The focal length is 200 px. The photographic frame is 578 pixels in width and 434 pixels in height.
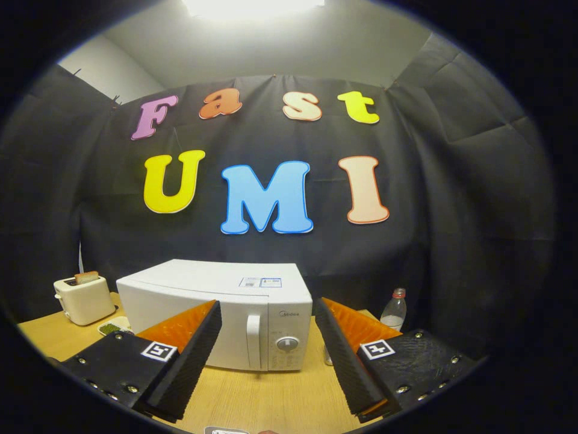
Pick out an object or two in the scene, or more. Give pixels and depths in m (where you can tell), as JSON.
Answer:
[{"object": "clear plastic bottle", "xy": [395, 310]}, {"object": "white microwave", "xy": [232, 330], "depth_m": 0.271}, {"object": "cream toaster", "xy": [83, 299]}, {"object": "control knobs", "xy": [287, 344], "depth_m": 0.271}, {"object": "wooden table", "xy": [265, 398]}]

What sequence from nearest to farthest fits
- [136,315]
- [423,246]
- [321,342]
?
[136,315] → [321,342] → [423,246]

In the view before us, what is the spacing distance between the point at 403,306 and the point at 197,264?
1.724 ft

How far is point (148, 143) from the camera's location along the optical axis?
0.732 m

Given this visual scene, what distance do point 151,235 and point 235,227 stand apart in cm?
37.9

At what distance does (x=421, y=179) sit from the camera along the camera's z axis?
651 mm

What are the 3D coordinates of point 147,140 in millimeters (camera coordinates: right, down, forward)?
(-700, -461, 733)

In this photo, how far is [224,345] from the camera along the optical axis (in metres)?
0.270

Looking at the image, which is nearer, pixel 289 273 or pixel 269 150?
pixel 289 273

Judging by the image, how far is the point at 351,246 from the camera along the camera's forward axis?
661 millimetres

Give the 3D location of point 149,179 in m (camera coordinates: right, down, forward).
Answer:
(-0.617, -0.200, 0.709)

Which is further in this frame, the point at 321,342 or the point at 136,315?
the point at 321,342

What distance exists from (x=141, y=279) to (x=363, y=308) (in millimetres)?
713

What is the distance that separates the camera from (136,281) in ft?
0.945

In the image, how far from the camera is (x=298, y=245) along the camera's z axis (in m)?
0.691

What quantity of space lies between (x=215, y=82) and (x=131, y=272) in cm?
122.7

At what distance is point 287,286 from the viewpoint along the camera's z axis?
343 millimetres

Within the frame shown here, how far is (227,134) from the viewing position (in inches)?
30.18
